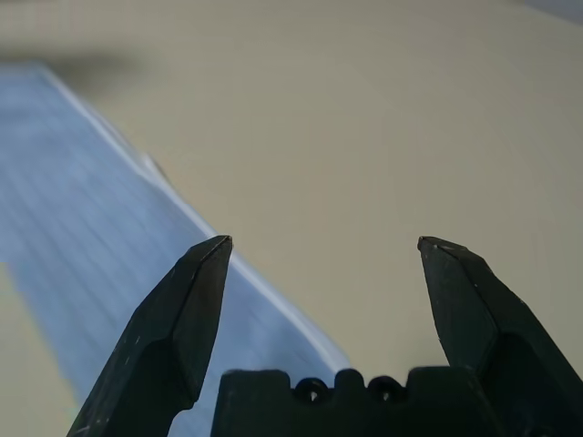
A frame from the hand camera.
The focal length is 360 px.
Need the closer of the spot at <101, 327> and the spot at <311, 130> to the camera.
the spot at <101, 327>
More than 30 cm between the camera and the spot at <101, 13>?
yes
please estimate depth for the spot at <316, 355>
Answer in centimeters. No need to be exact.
20 cm
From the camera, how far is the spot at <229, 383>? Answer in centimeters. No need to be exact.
6 cm
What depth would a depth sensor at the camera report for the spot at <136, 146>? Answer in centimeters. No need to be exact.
30 cm
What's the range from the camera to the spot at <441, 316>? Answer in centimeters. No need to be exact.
11 cm
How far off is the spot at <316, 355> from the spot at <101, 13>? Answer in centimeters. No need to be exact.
50 cm
